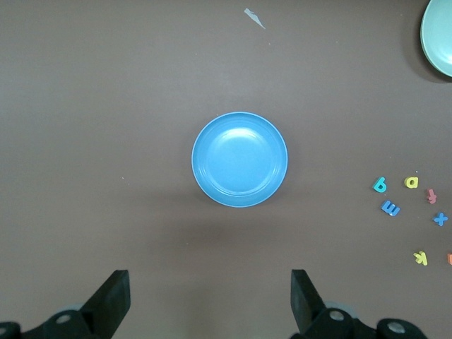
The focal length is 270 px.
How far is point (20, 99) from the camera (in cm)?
56.0
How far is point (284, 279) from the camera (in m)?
0.63
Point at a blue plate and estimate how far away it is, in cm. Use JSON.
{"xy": [239, 159], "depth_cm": 57.9}
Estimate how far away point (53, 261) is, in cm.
61.3
